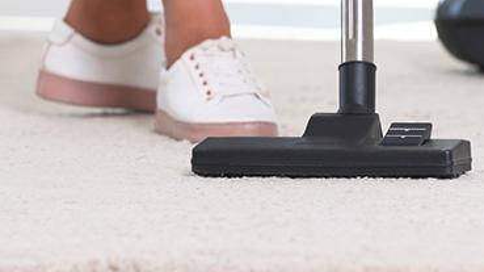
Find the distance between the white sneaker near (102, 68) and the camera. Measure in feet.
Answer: approximately 8.0 ft
